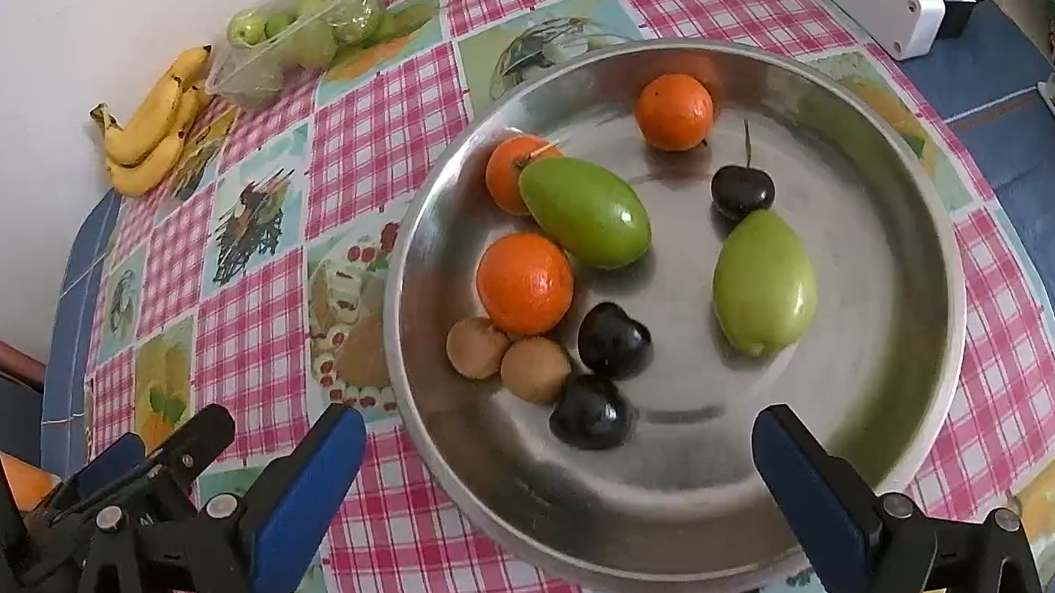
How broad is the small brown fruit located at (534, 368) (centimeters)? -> Just about 2.5 centimeters.
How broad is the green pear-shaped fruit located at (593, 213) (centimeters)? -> Just about 3.4 centimeters.
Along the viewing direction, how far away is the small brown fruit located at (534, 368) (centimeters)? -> About 17.0 centimeters from the camera.
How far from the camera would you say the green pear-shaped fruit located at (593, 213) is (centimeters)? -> It's 16.9 centimeters away.
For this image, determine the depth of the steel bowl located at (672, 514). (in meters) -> 0.150 meters.
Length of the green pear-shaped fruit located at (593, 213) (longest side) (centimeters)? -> around 5.6 centimeters
